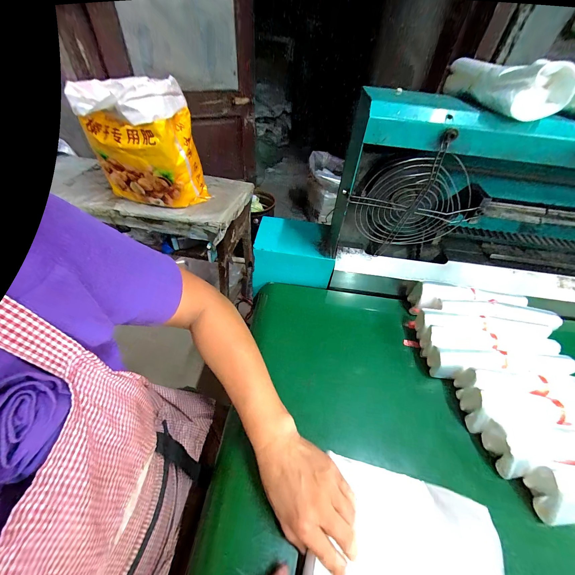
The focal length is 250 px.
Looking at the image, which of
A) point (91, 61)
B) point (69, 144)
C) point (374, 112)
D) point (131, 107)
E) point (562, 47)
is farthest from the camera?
point (69, 144)

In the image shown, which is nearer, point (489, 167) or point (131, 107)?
point (489, 167)

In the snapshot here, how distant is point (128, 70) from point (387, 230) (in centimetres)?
143.7

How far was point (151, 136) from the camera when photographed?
2.418ft

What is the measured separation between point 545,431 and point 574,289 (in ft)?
1.108

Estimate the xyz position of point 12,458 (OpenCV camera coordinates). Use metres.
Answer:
(-0.165, 0.102, 0.152)

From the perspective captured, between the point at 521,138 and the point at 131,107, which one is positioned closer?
the point at 521,138

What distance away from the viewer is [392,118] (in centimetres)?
32.5

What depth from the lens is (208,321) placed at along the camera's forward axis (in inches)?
12.76

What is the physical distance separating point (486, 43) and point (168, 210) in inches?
50.71

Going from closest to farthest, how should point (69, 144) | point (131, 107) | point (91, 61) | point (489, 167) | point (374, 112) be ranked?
point (374, 112) < point (489, 167) < point (131, 107) < point (91, 61) < point (69, 144)

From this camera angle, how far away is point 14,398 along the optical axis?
0.155 m

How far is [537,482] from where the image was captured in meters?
0.319

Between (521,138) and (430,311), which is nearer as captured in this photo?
(521,138)

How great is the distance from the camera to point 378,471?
32.4 cm

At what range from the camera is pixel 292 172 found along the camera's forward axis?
230.6cm

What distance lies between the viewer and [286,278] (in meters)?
0.554

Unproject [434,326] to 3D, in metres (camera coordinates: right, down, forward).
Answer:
(0.253, 0.068, 0.436)

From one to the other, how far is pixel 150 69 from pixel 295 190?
1.088 m

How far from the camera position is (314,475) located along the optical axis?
0.273 meters

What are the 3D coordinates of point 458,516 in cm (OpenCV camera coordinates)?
(19.1, 25.6, 28.4)

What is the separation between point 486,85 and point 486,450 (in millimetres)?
509

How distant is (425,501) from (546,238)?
47.2 centimetres
